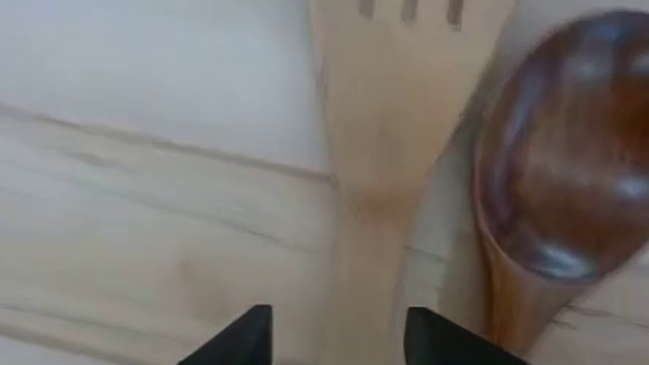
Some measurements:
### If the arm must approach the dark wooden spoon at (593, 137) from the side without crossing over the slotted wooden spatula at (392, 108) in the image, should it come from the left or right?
right

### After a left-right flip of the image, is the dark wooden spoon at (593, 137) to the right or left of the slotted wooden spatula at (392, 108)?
left

